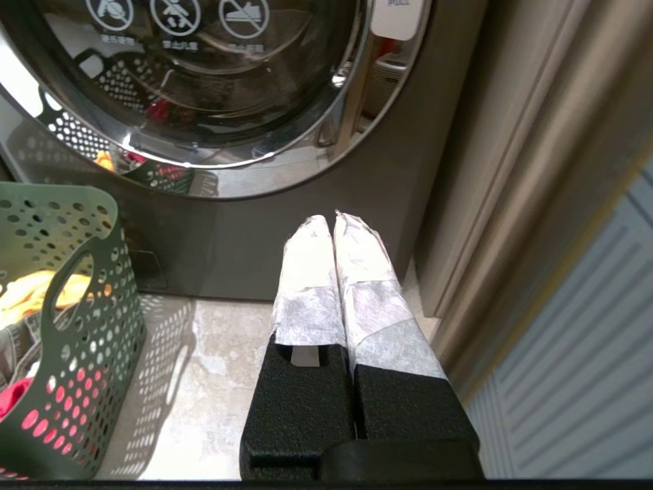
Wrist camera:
Input: Looking at this photo, what's the depth of pixel column 101, row 346?
Output: approximately 590 mm
Input: which one is more distant pixel column 413, row 73 or pixel column 337, row 177
Output: pixel column 337, row 177
Input: farther from camera: pixel column 447, row 99 than pixel column 220, row 208?
Output: no
Input: I want to know how far pixel column 337, row 177 is from pixel column 101, row 346.
Output: approximately 410 mm
Input: In this picture, how far from the camera is pixel column 164, row 189?
Output: approximately 624 mm
Input: Guess how far pixel column 492, row 204 is from the lens.
Output: approximately 649 mm
